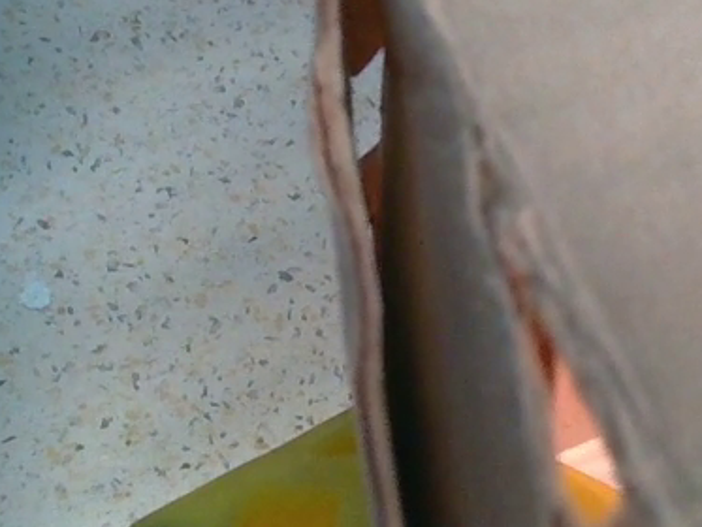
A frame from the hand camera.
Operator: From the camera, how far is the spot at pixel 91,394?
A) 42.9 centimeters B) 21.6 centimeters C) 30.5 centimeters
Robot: B) 21.6 centimeters
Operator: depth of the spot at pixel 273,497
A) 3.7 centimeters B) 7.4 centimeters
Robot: B) 7.4 centimeters
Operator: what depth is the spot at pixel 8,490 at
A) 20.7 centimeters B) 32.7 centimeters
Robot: A) 20.7 centimeters
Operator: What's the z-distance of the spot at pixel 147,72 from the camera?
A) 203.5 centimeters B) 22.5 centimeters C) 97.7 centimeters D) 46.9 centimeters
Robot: B) 22.5 centimeters
